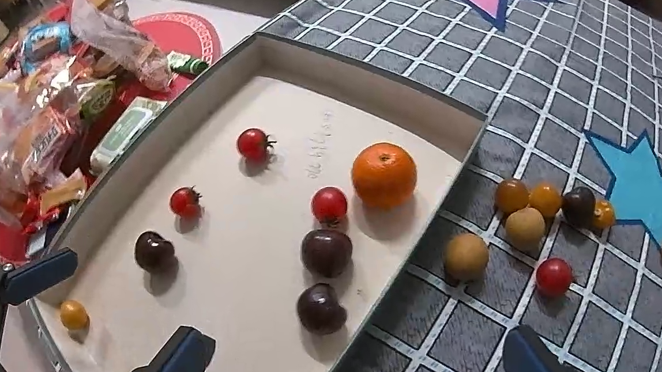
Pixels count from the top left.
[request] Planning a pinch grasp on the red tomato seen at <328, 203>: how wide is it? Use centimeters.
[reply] Probably around 2.1cm.
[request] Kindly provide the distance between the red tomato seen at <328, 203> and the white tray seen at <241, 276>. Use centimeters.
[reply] 6.9cm or so.
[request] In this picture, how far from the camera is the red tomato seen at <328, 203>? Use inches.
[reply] The depth is 8.0in.
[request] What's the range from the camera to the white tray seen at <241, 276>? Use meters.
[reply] 0.208m or so.
